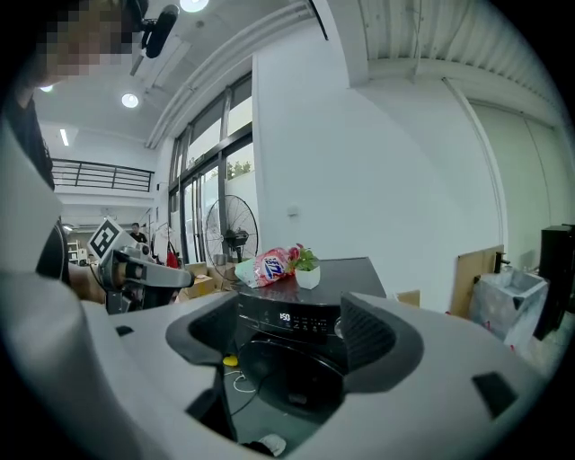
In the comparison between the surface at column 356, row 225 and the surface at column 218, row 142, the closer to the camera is the surface at column 356, row 225.
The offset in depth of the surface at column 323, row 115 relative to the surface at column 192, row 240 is -1.5 metres.
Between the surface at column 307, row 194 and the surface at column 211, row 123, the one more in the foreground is the surface at column 307, row 194.
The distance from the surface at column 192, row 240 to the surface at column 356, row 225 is 3.0 metres.
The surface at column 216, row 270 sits 1.5 metres from the camera.
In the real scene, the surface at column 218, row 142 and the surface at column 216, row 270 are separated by 2.3 metres, point to point.
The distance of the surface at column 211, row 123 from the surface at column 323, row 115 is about 2.8 metres.
